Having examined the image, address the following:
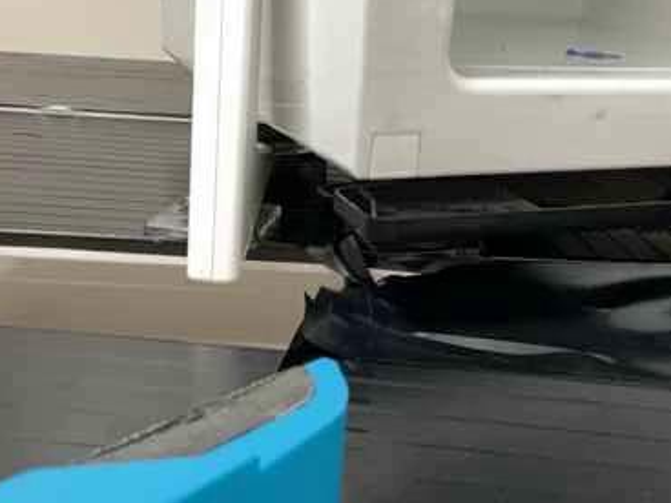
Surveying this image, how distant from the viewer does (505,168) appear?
0.335 metres

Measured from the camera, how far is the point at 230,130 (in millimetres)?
288

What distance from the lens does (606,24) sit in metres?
0.578

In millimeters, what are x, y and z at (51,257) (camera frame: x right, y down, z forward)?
(-132, 3, 384)

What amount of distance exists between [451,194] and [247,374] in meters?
0.129

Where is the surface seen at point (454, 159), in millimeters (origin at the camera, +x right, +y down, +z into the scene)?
(47, -36, 323)

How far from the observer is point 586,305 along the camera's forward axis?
0.367m

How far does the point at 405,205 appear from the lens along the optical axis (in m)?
0.343

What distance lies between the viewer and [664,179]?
402mm

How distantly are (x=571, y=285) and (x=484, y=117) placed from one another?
0.310ft

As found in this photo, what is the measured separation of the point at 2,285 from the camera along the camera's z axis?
38.2 cm

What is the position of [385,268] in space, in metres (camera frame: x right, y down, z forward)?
(0.023, 0.008, 0.370)

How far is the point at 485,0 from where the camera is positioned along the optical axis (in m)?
0.597

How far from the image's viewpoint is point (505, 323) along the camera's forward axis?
0.350 metres

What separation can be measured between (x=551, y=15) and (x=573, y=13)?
0.016 metres
